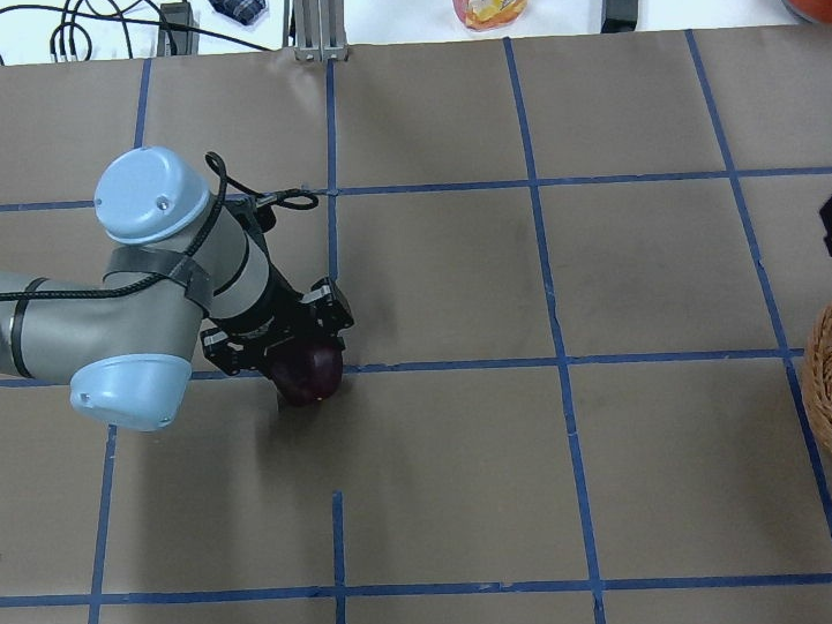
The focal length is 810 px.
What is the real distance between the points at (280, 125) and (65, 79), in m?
0.308
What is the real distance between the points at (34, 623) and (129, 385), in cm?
37.2
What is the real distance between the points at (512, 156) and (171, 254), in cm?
57.4
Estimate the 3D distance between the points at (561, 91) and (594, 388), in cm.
41.3
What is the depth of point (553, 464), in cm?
82.8
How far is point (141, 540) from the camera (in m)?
0.818
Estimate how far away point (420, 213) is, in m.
0.959
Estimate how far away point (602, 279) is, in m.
0.912
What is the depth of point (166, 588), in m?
0.796
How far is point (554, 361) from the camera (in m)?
0.871
